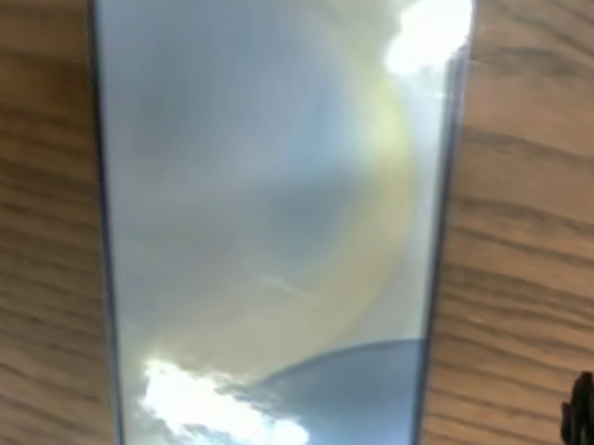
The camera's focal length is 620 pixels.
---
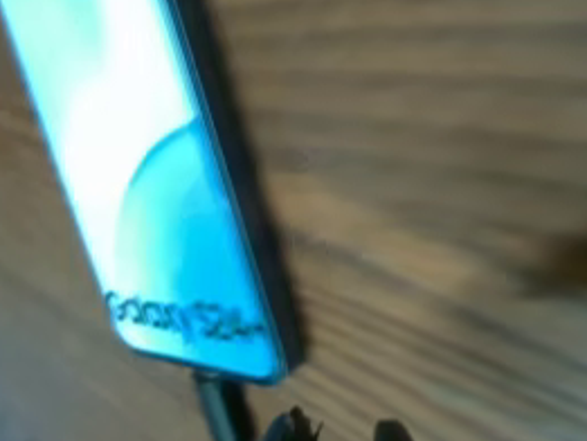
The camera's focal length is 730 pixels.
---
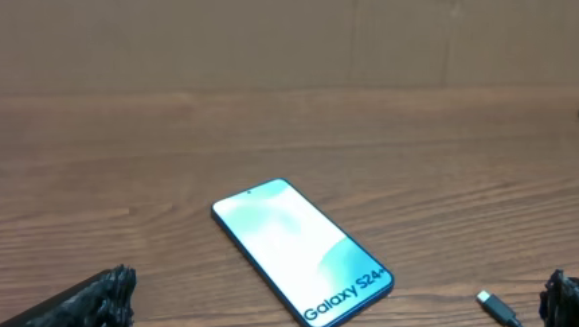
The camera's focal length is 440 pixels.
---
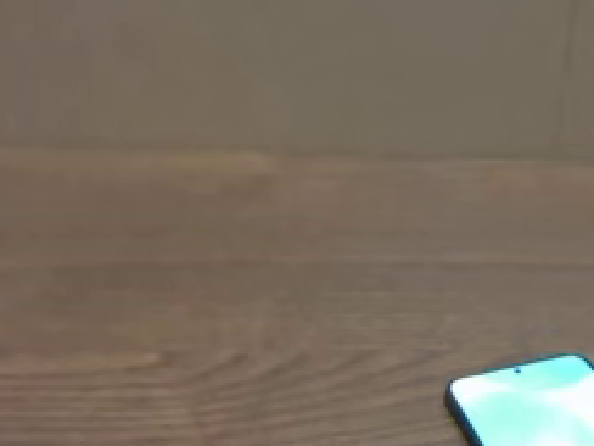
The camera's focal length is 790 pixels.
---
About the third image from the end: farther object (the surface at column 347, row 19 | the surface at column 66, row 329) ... the surface at column 66, row 329
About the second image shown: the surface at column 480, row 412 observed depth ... 4.9 inches
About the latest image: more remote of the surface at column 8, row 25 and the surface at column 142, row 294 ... the surface at column 8, row 25
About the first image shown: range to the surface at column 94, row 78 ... 5.0 inches
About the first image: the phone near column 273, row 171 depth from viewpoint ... 5.1 inches
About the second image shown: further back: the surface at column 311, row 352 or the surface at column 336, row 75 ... the surface at column 311, row 352
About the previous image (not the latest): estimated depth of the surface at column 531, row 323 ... 11.2 inches
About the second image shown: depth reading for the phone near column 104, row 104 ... 6.4 inches
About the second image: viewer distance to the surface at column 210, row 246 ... 6.0 inches
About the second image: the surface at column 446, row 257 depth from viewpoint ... 4.7 inches
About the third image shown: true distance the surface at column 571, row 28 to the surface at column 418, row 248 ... 19.4 inches
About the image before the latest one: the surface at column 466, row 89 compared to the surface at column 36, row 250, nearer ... the surface at column 36, row 250
